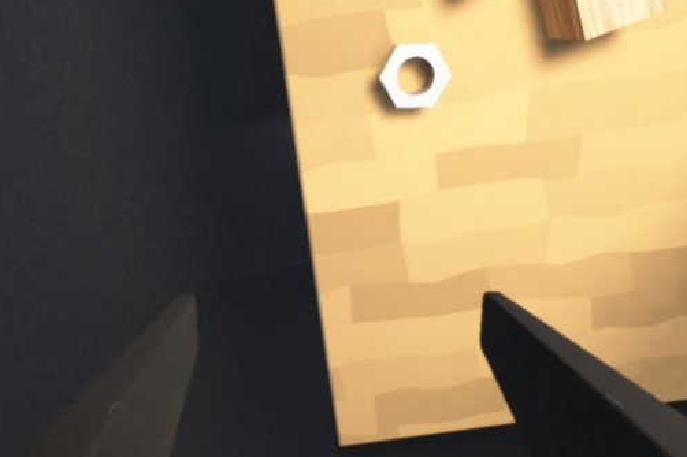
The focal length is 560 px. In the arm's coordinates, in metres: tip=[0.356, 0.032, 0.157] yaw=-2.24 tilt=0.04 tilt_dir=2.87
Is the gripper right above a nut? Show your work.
Nut: pixel (430, 84)
Where the gripper would land: (311, 146)
Offset right in the image ≈ 0.075 m
Offset up in the image ≈ 0.043 m
Image right, in the arm's axes = (cos(yaw), sin(yaw)) = (cos(-2.24), sin(-2.24)) = (-0.620, -0.784)
Image up, in the arm's axes = (-sin(yaw), cos(yaw)) = (0.784, -0.620)
Move = offset right × image right + offset up × image up = 0.075 × (-0.620, -0.784) + 0.043 × (0.784, -0.620) = (-0.013, -0.085) m
Target = tip + move = (0.356, 0.032) + (-0.013, -0.085) = (0.343, -0.053) m
Length of the move = √((-0.013)² + (-0.085)²) = 0.086 m
Lined up (within 0.02 m)? 0.086 ≥ 0.02, so no
